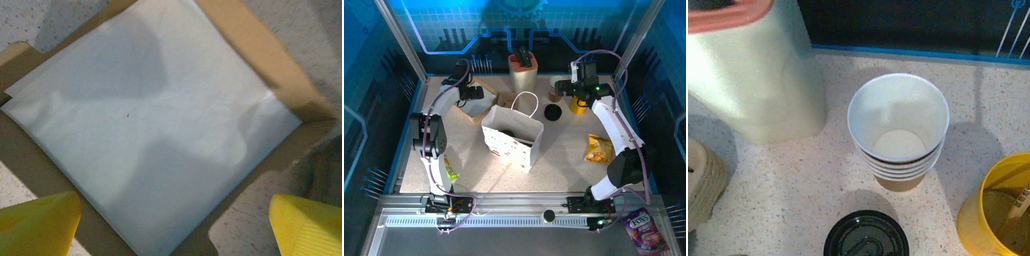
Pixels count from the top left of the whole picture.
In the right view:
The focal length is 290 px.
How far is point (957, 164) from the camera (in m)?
0.382
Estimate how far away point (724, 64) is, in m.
0.251
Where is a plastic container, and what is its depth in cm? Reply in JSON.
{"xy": [736, 64], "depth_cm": 25.4}
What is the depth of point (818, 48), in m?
0.470
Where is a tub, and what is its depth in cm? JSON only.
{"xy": [971, 221], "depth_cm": 28.4}
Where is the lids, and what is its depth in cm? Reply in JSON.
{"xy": [866, 253], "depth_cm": 31.7}
